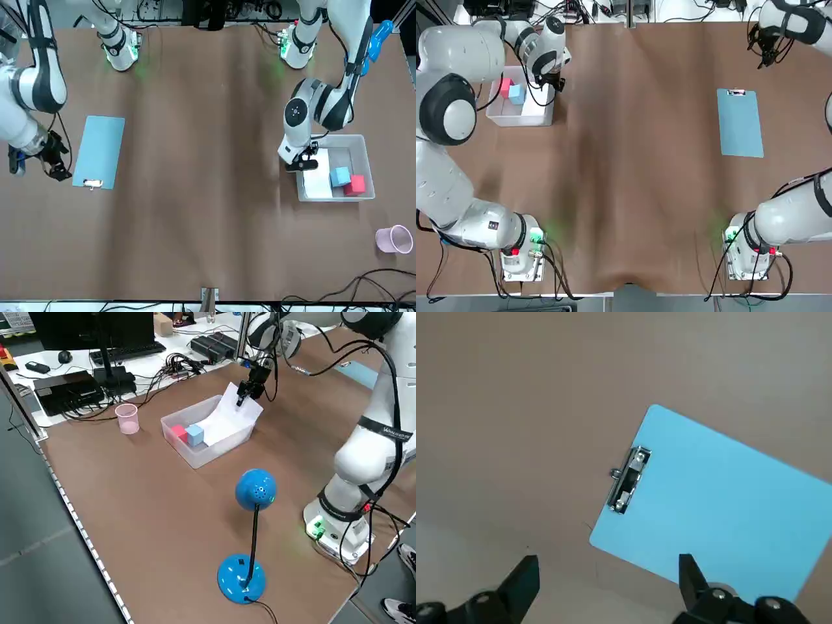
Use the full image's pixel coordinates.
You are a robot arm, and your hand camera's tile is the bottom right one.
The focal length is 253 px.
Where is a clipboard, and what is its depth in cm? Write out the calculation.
Position in the image: (721, 500)
Edges: (623, 474), (816, 563)
Apparent size = √((816 − 623)² + (563 − 474)²) = 213 px
True size ≈ 29.4 cm
Distance from the camera = focal length × true size / apparent size = 253 × 29.4 / 213 = 34.9 cm
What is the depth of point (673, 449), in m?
0.345
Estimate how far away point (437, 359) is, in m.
0.346
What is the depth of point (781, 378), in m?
0.324
